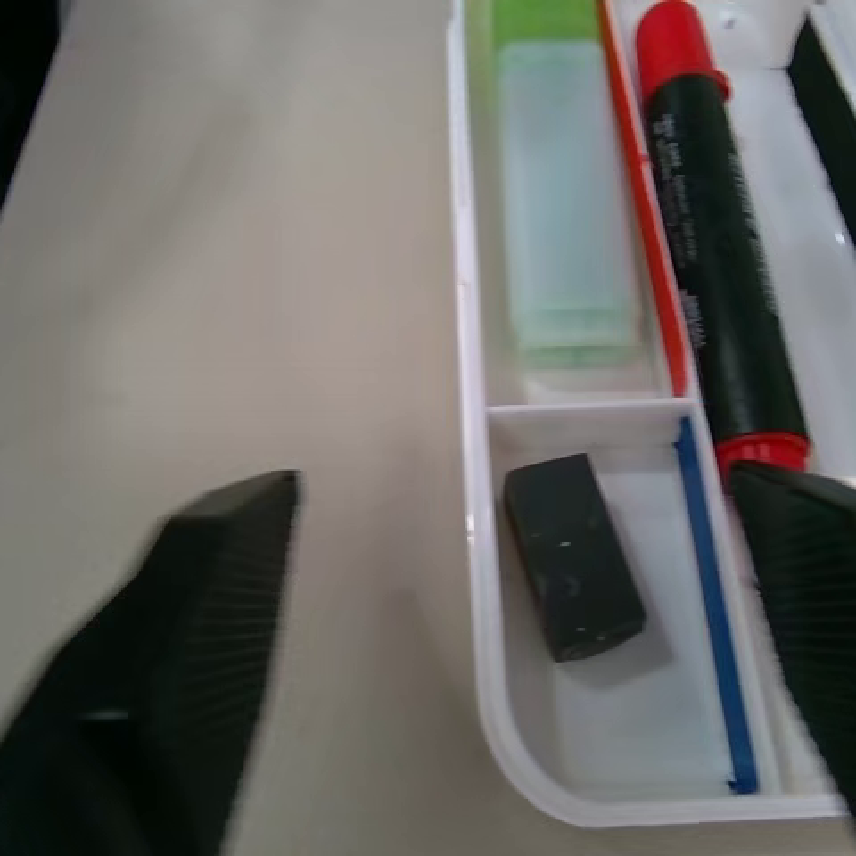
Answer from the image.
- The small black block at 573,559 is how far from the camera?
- 117mm
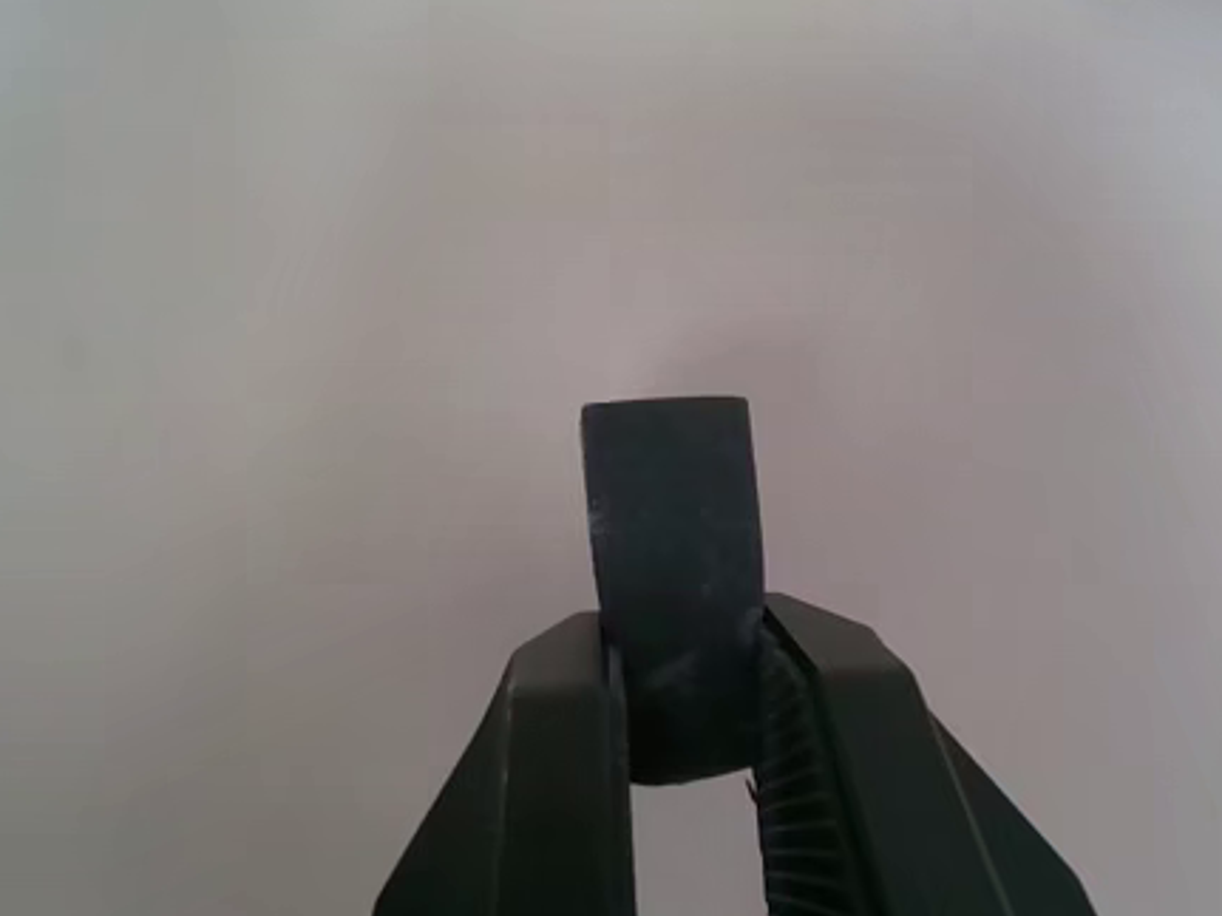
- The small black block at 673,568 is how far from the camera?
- 90mm
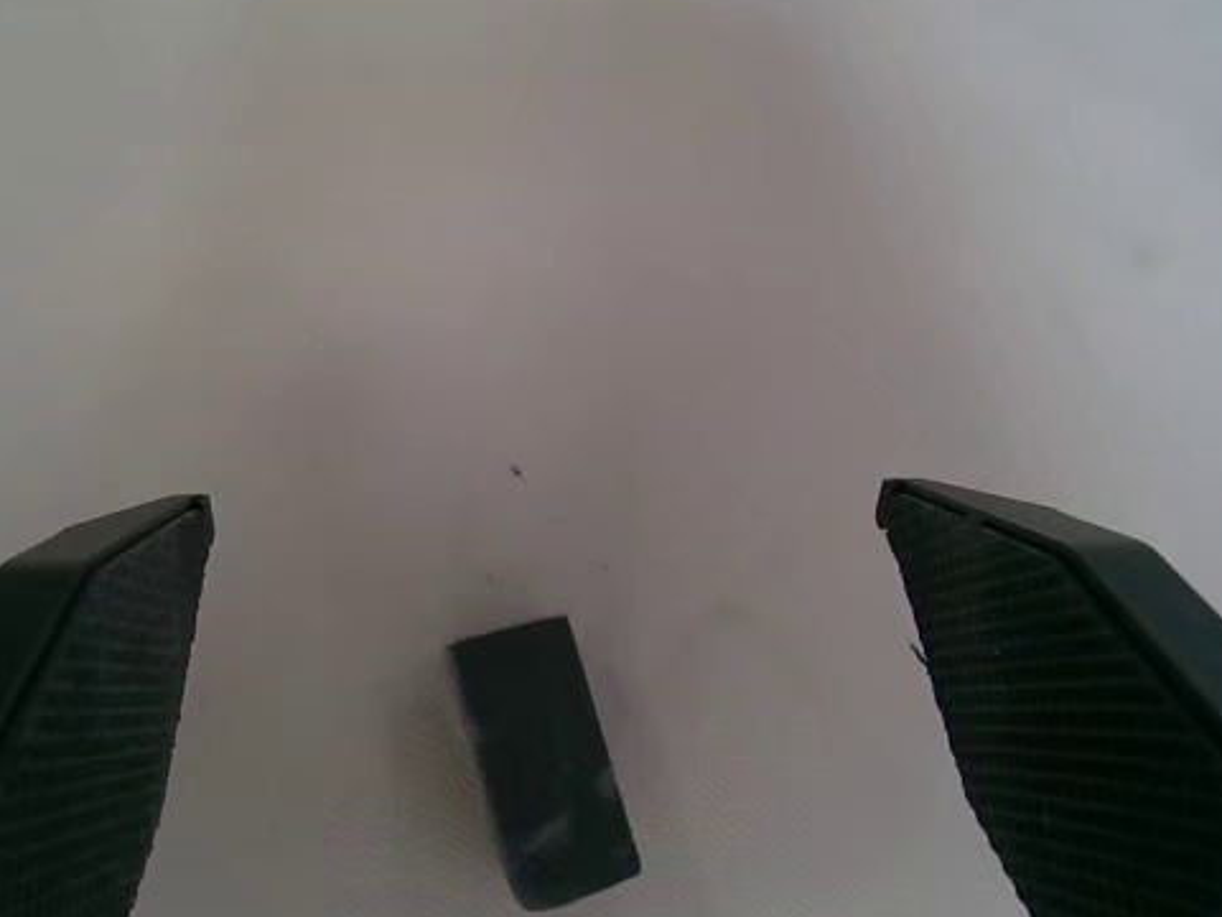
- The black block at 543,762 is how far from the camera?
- 110mm
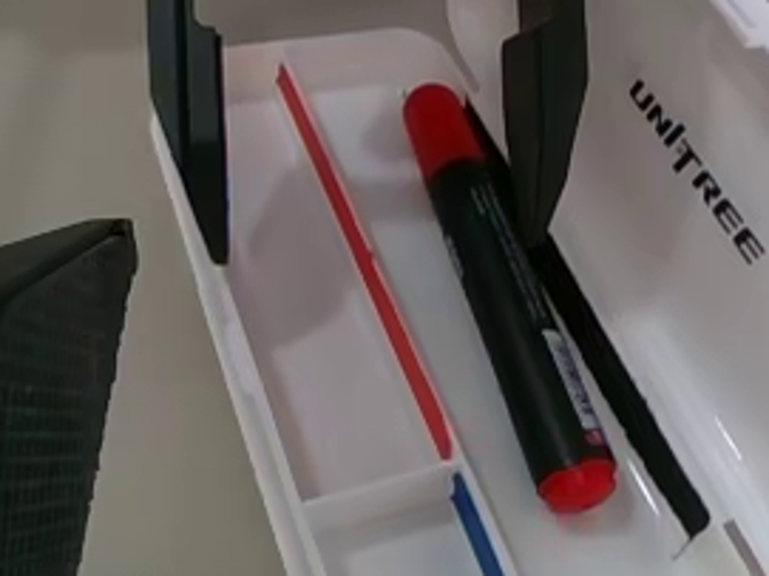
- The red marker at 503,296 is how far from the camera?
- 268mm
